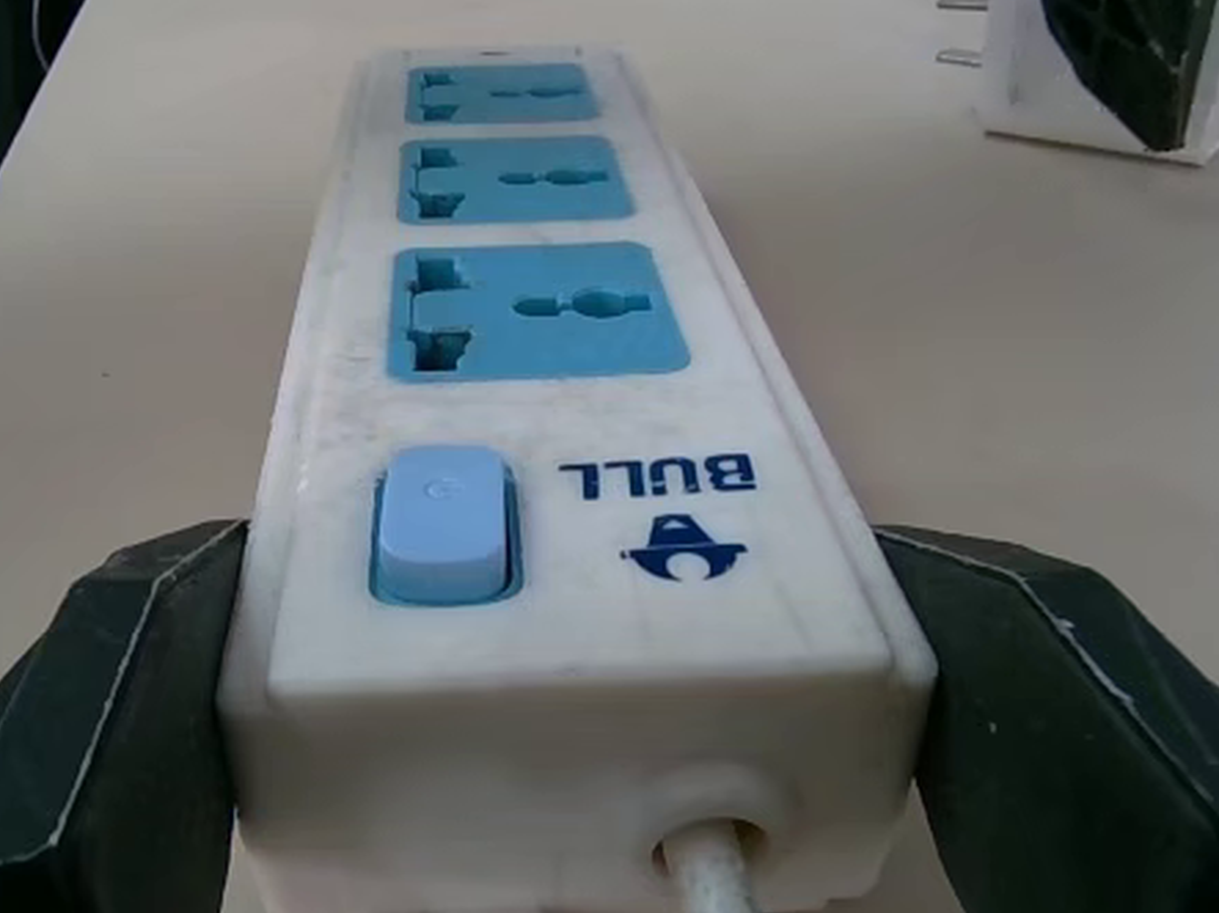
In a smallest-to-largest lineup, would putting the power strip @ x=570, y=609 after the blue switch @ x=447, y=545 be a mistake?
[1] yes
[2] no
Answer: 2
If a gripper can open just wide enough to grasp the power strip @ x=570, y=609, can it open wide enough to grasp the blue switch @ x=447, y=545?
[1] yes
[2] no
Answer: 1
